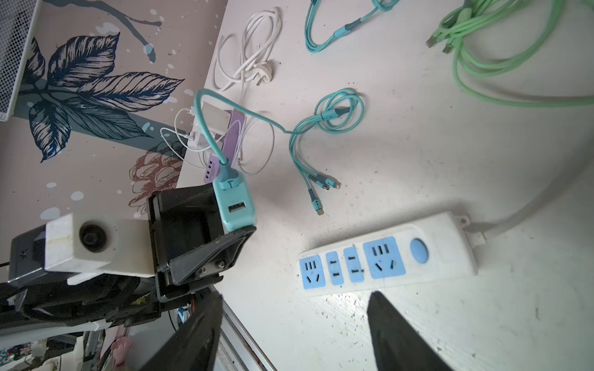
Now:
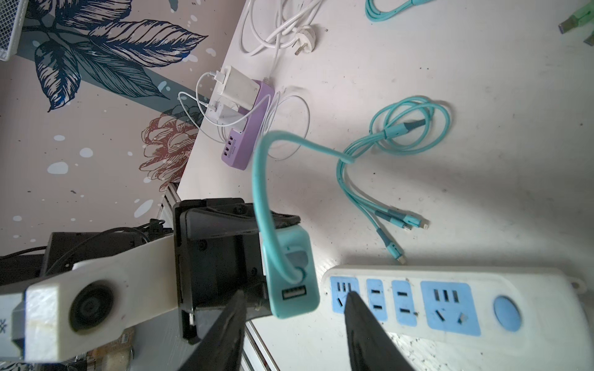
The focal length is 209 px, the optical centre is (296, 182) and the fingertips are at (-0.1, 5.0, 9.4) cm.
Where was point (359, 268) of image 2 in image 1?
[321, 246]
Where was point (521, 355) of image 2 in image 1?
[431, 279]
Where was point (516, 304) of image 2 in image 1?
[423, 242]
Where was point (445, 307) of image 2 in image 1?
[381, 259]
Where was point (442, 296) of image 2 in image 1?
[378, 251]
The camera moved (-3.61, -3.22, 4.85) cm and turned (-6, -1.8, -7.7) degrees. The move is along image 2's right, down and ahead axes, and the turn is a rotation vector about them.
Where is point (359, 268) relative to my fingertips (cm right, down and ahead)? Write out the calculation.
Same point in image 1: (321, 246)
Lens distortion: small
With the camera's turn undone = (321, 246) rotated by (6, 1.8, 7.7) degrees = (320, 226)
Parallax in y = 226 - 268 = -42 px
Pixels from centre = 226 - 182 = 44 px
Depth = (focal length · move down - pixels from centre · move ahead) / parallax = (209 · (-3.22) - 44 · 4.85) / (-42) = (-672.98 - 213.4) / (-42) = -886.38 / (-42) = 21.1 cm
Right of the camera ≈ 6.5 cm
Down from the camera ≈ 8.1 cm
Offset = (right, down, depth) - fingertips = (6.5, 8.1, 21.1) - (-0.1, 5.0, 9.4) = (6.6, 3.1, 11.7) cm
Is that point where the fingertips would close? no
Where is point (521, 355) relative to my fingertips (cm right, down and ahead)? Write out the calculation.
Same point in image 1: (431, 279)
Lens distortion: small
With the camera's turn undone = (431, 279) rotated by (6, 1.8, 7.7) degrees = (421, 272)
Parallax in x = 421 - 521 = -100 px
Pixels from centre = 421 - 296 = 125 px
Depth = (focal length · move right - pixels from centre · move ahead) / parallax = (209 · (-3.61) - 125 · 4.85) / (-100) = (-754.49 - 606.25) / (-100) = -1360.74 / (-100) = 13.6 cm
Right of the camera ≈ 14.7 cm
Down from the camera ≈ 10.6 cm
Offset = (right, down, depth) - fingertips = (14.7, 10.6, 13.6) - (-0.1, 5.0, 9.4) = (14.8, 5.6, 4.2) cm
Is that point where the fingertips would close? no
